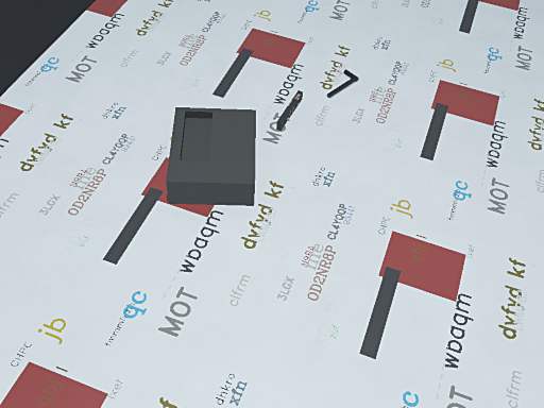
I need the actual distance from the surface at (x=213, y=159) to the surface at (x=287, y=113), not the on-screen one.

17 centimeters

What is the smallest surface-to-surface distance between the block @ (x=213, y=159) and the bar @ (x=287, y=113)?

3 centimeters

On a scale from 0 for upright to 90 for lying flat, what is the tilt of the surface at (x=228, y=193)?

0 degrees

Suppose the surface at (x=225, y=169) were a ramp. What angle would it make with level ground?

0 degrees

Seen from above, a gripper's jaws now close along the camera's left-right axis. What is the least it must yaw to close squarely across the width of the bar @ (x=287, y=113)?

22 degrees

